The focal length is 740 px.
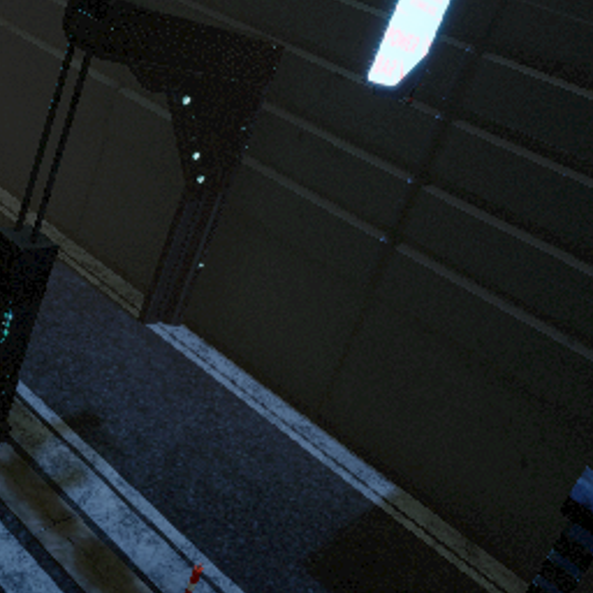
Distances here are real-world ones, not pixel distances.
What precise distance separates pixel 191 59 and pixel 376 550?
21.7ft

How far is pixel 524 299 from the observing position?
951 cm

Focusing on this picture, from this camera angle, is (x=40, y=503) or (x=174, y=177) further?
(x=174, y=177)

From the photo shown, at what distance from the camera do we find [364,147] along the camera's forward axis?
10635 mm

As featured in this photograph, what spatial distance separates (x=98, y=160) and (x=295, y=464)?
271 inches

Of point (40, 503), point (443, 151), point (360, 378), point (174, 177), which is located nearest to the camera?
point (40, 503)

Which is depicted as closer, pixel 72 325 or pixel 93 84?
pixel 72 325

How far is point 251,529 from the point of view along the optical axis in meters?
8.91

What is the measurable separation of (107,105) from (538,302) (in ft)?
27.0

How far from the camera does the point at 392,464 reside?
11.1m

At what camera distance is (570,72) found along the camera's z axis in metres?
9.20

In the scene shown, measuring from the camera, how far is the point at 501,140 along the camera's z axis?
372 inches

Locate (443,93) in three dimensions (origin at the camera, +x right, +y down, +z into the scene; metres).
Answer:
(1.95, -2.73, 9.68)

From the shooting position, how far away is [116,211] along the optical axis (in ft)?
44.3

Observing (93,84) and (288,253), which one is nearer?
(288,253)

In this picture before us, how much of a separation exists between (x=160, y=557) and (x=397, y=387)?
4284 millimetres

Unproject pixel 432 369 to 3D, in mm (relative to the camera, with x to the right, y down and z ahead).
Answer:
(1880, 961, 10551)

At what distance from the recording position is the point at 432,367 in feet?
34.6

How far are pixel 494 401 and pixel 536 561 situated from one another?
2088 millimetres

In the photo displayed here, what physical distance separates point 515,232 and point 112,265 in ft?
24.7

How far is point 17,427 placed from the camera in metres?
8.88

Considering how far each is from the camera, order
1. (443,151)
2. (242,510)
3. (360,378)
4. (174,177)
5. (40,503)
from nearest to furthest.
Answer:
(40,503) → (242,510) → (443,151) → (360,378) → (174,177)

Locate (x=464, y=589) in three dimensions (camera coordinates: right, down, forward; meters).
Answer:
(2.02, 3.49, 9.47)
